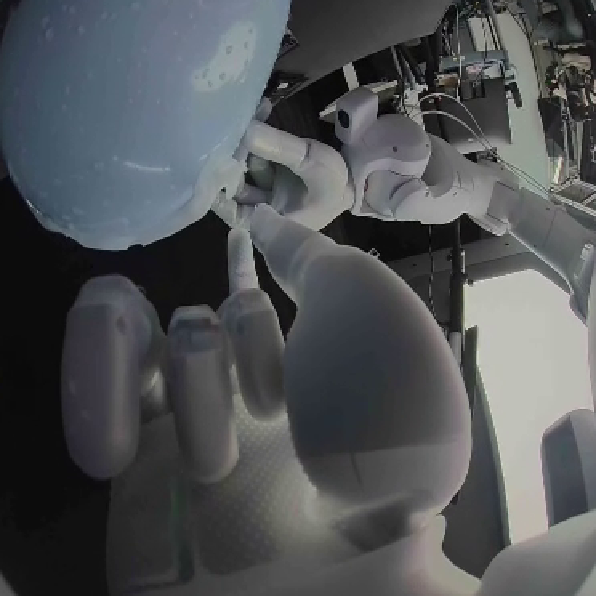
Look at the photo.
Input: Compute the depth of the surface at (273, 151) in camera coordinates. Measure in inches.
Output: 6.5 in.
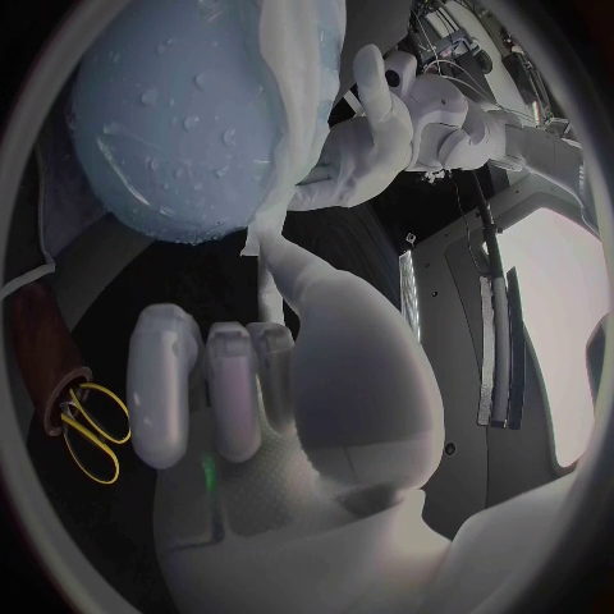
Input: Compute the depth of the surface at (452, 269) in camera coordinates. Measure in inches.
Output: 66.5 in.
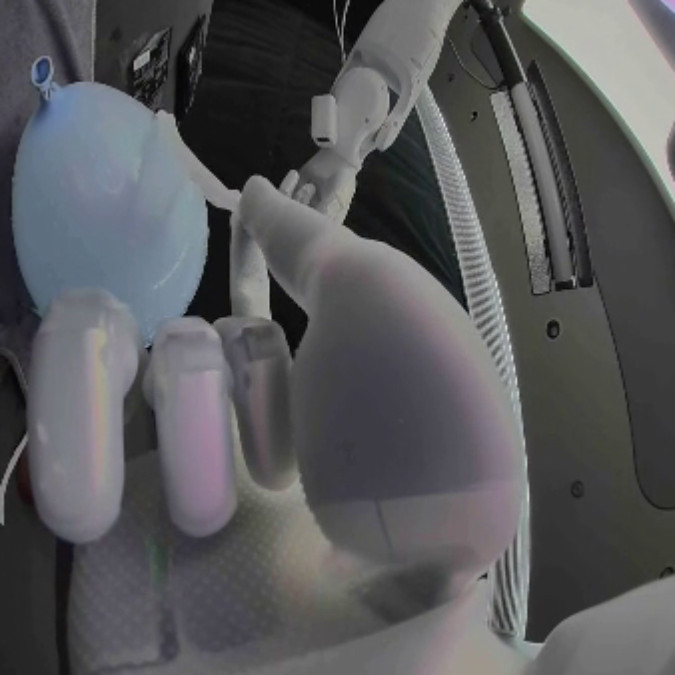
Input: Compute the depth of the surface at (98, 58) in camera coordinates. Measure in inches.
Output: 5.5 in.
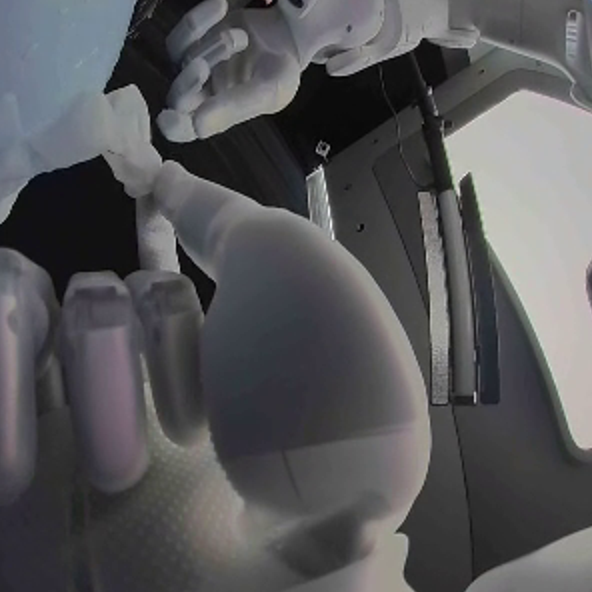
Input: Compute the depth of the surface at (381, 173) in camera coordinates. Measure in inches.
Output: 97.3 in.
